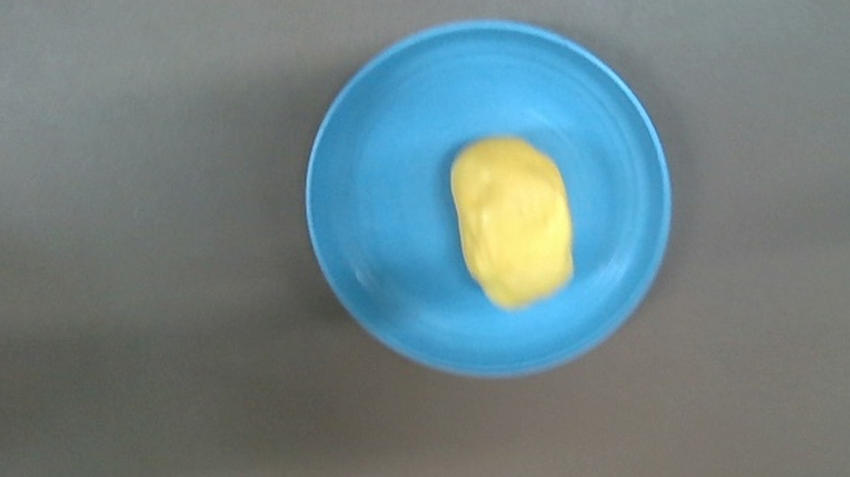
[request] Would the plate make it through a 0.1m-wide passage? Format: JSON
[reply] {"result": false}
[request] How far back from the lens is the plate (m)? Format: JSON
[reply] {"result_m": 0.310}
